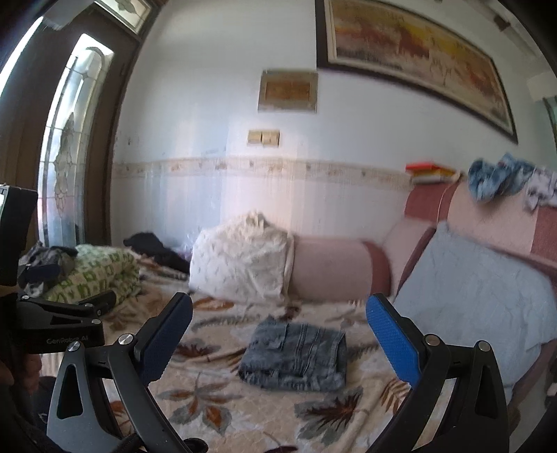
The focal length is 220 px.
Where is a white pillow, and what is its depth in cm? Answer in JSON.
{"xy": [242, 260], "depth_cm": 76.0}
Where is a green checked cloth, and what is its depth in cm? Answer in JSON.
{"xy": [101, 269], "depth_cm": 46.6}
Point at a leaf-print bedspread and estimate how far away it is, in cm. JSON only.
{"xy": [200, 392], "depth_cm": 31.2}
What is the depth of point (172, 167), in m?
1.106
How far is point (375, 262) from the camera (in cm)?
83.5
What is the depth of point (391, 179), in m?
0.999
